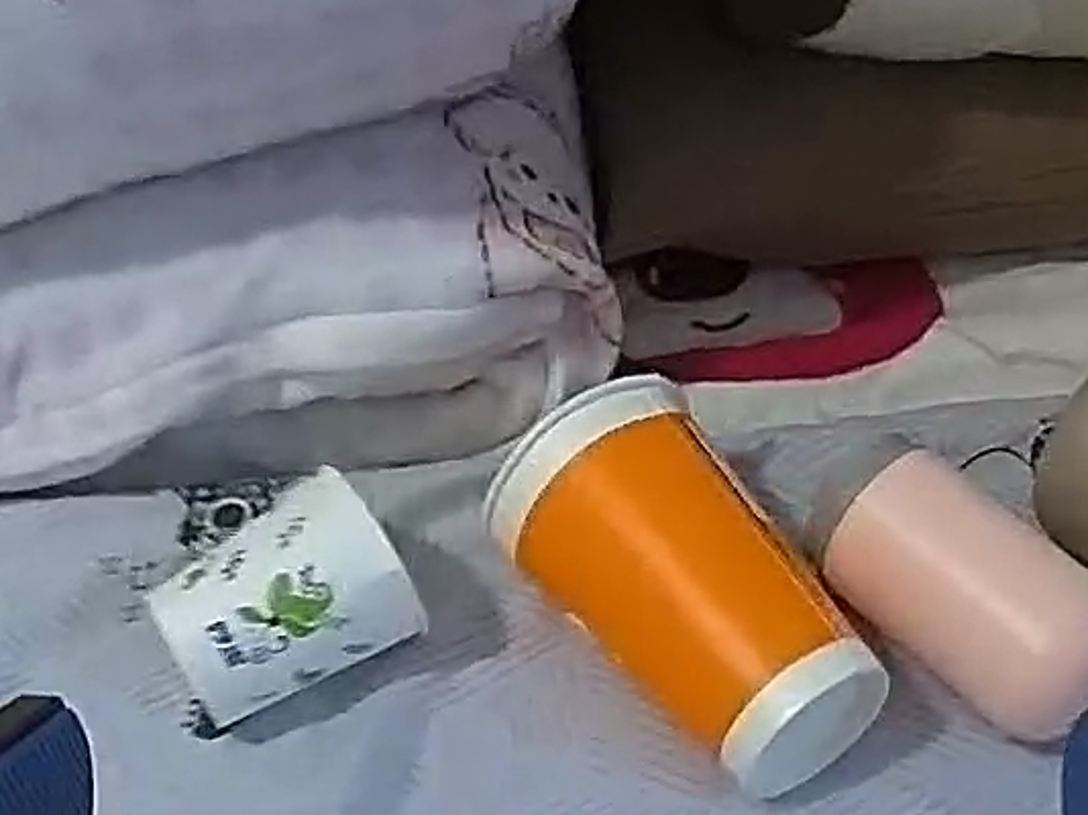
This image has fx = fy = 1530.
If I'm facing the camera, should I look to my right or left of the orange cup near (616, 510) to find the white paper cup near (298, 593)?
Right
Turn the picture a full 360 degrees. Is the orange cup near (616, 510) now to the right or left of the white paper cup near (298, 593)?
Right
